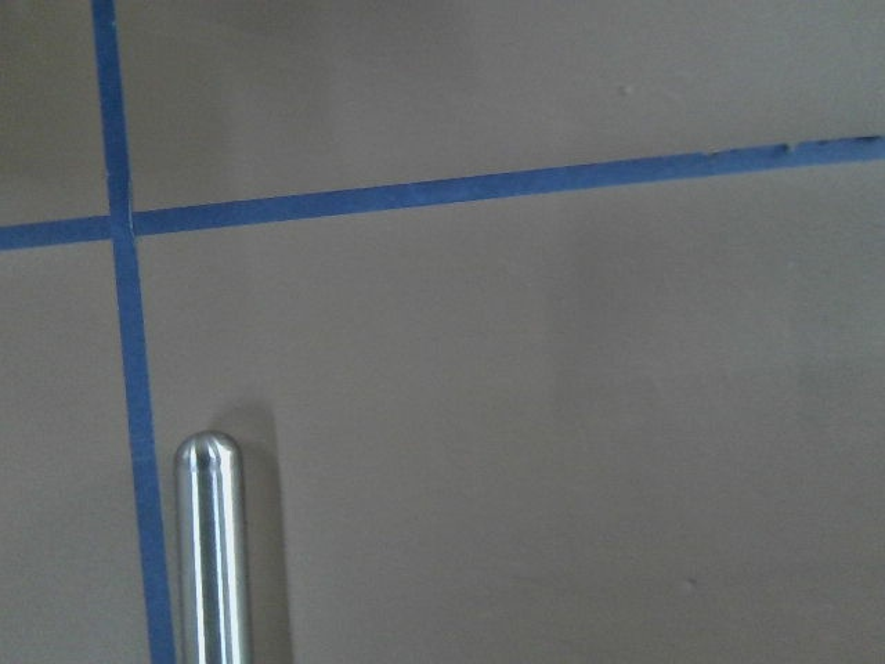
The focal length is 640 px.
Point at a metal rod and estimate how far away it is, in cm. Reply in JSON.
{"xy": [208, 459], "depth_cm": 23.1}
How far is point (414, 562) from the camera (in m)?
0.230
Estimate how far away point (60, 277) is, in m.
0.237
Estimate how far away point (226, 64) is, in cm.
23.9
